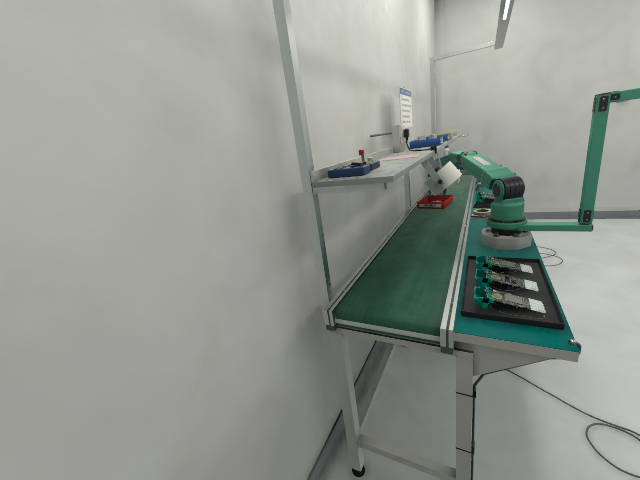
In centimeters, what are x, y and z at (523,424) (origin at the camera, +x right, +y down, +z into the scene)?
(85.7, 77.7, 122.7)

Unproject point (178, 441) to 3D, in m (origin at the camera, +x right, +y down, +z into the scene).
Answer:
(-0.291, 0.415, 0.600)

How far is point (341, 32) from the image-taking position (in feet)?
4.008

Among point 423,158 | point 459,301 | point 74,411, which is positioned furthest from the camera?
point 423,158

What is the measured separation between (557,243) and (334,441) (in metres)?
2.866

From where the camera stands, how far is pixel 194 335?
24.70 inches

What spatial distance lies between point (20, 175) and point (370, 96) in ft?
4.932

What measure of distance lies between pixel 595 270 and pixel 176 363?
2965mm

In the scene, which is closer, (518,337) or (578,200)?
(518,337)

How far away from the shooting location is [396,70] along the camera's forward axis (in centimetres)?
198.7

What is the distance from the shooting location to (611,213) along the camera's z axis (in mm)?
3202

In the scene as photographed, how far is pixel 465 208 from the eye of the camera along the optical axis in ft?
5.734

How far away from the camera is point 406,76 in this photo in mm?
2241

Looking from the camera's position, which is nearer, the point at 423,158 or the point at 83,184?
the point at 83,184

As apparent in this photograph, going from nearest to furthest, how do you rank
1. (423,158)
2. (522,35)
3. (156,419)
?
(156,419) → (423,158) → (522,35)

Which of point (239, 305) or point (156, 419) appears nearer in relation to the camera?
point (156, 419)

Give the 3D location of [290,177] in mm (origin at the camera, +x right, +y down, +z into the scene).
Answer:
(-94, -198, 925)

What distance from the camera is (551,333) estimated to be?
66.5 centimetres

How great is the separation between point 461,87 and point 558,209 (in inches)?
72.12

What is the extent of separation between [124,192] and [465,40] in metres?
4.049

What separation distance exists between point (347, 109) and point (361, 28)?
18.48 inches

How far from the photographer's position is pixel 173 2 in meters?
0.566

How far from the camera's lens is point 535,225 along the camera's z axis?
3.522ft
